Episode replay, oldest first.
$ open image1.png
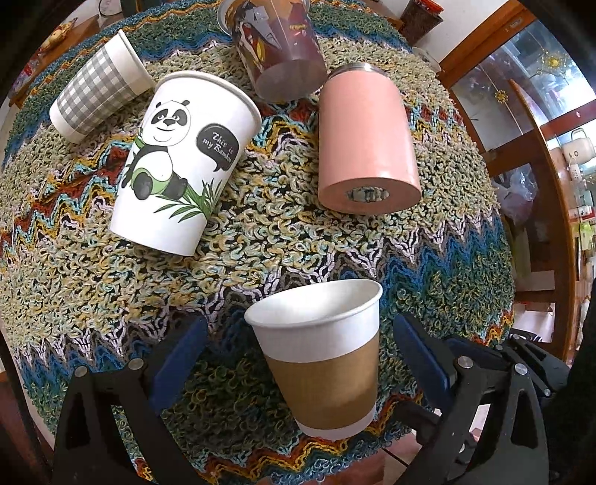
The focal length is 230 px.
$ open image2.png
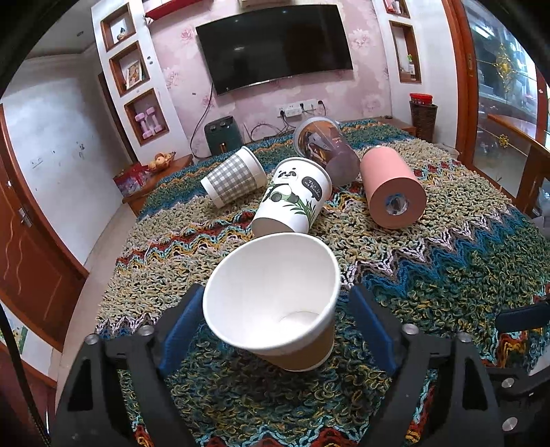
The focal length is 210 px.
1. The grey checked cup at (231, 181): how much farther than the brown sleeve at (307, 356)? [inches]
7.5 inches
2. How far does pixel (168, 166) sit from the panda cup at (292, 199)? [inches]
57.0 inches
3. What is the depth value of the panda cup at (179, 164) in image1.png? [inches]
3.4 inches
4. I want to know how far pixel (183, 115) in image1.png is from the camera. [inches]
3.2 inches
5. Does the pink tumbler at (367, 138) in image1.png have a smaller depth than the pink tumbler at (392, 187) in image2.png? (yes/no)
yes
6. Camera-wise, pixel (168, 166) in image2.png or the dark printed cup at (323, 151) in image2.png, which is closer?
the dark printed cup at (323, 151) in image2.png
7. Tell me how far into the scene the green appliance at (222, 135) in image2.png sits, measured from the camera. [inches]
48.7 inches
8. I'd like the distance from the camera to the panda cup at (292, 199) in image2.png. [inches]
7.7 inches
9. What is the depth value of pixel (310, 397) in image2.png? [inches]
4.5 inches
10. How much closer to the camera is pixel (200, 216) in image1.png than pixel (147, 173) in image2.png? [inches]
44.4 inches
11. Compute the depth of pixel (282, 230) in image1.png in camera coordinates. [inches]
6.0 inches
